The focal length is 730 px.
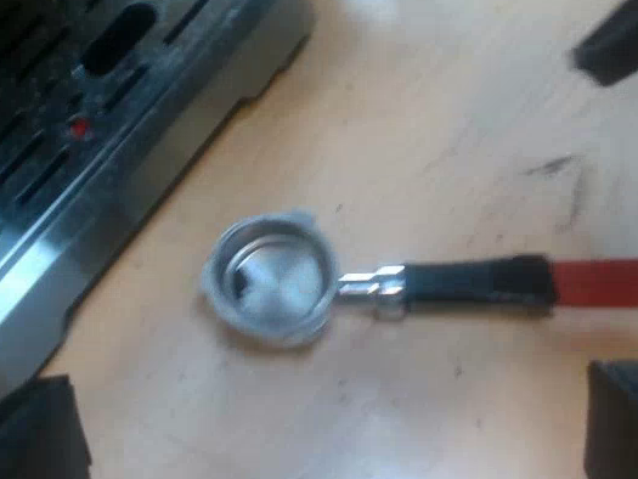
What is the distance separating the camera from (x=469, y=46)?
45.0 centimetres

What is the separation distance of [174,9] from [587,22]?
0.829 feet

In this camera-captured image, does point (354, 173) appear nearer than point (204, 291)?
No

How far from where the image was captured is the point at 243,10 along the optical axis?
383 millimetres

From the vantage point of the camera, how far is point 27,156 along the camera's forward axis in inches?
13.29

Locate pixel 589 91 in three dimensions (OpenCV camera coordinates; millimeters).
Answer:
(157, -86, 435)

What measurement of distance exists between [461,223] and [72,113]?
7.96 inches

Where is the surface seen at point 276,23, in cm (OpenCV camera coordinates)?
(-2.3, -11.6, 39.9)

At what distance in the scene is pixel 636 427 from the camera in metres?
0.10

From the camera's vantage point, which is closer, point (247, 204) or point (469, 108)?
point (247, 204)

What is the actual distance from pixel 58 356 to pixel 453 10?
0.31 meters

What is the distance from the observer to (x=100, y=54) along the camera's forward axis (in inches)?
14.50

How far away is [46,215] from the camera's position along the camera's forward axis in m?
0.32

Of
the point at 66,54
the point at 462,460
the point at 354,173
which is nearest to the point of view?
the point at 462,460

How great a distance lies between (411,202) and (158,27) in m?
0.16

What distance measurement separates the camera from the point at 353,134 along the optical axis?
16.38 inches

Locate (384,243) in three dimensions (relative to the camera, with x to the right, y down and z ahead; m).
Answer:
(0.034, 0.002, 0.383)

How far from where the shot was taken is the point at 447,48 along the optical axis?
44.9cm

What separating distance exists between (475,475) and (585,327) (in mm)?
93

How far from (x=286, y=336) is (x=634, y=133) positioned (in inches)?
9.36

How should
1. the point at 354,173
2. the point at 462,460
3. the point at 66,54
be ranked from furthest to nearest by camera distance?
the point at 354,173, the point at 66,54, the point at 462,460

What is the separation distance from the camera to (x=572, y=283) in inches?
13.06

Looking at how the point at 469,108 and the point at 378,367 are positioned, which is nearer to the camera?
the point at 378,367
